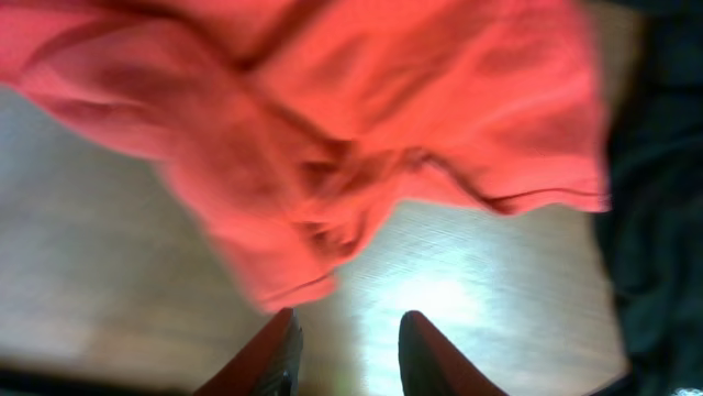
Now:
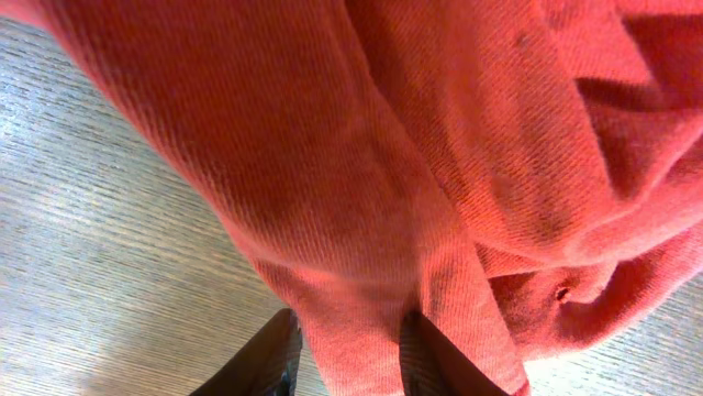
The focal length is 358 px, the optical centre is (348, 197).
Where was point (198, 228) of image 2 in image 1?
[166, 220]
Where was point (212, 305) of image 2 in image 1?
[173, 261]
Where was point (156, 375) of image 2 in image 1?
[140, 308]
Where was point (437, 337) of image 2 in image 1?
on the gripper
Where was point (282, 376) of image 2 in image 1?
on the gripper
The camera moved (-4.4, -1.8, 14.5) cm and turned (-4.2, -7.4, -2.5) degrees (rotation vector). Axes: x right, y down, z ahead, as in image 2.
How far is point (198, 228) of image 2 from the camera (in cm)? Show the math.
In image 1: (166, 220)
Lens distortion: small
Without the rotation = (166, 220) rotated by (4.2, 7.4, 2.5) degrees = (221, 187)
Disparity in y = 187 - 228 = -41 px
Pixels from centre = 187 - 197 = -10 px
Depth = (focal length · move down - pixels from centre · move ahead) / disparity = (358 · (-1.8) - (-10) · 14.5) / (-41) = (-644.4 - (-145)) / (-41) = -499.4 / (-41) = 12.2 cm
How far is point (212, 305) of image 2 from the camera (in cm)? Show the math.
In image 1: (173, 261)
Lens distortion: small
Without the rotation = (173, 261) rotated by (4.2, 7.4, 2.5) degrees = (227, 225)
Disparity in y = 225 - 305 = -80 px
Pixels from centre = 225 - 197 = 28 px
Depth = (focal length · move down - pixels from centre · move ahead) / disparity = (358 · (-1.8) - 28 · 14.5) / (-80) = (-644.4 - 406) / (-80) = -1050.4 / (-80) = 13.1 cm
